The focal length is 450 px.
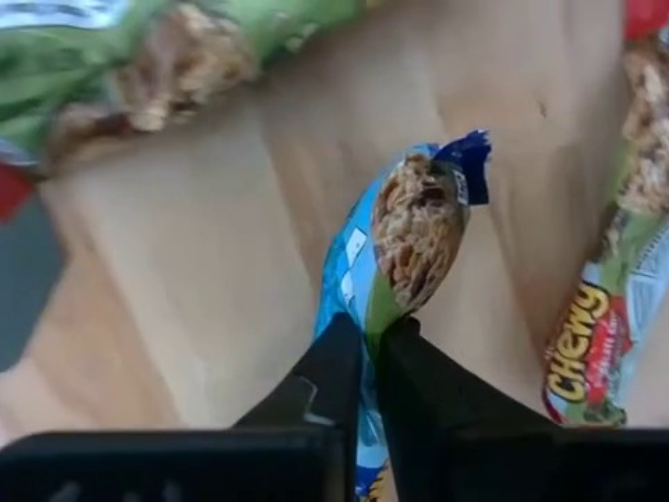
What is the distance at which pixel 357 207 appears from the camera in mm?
103

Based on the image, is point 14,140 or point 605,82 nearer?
point 14,140

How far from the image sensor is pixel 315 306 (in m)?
0.121

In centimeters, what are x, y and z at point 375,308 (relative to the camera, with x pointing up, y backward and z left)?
(-1.2, -9.2, -0.8)

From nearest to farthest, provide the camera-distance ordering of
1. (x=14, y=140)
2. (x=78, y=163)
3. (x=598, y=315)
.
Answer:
1. (x=14, y=140)
2. (x=78, y=163)
3. (x=598, y=315)

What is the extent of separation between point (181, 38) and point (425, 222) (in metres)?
0.057

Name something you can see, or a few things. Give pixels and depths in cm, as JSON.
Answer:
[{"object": "green-and-red bar", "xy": [612, 285], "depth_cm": 12.1}, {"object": "blue bar", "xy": [403, 244], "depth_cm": 9.2}]

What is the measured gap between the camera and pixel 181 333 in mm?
112

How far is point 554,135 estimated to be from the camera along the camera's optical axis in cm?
13.3

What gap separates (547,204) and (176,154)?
4.17 inches

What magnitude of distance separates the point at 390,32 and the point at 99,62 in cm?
6.9

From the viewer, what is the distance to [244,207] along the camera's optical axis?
111mm

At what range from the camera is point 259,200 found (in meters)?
0.112

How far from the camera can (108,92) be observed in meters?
0.078

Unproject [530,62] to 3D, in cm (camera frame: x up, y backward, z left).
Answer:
(5.3, -12.7, -5.5)

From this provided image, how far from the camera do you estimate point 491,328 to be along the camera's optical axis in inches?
5.48

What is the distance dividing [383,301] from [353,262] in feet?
0.037

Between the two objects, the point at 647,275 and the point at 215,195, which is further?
the point at 647,275
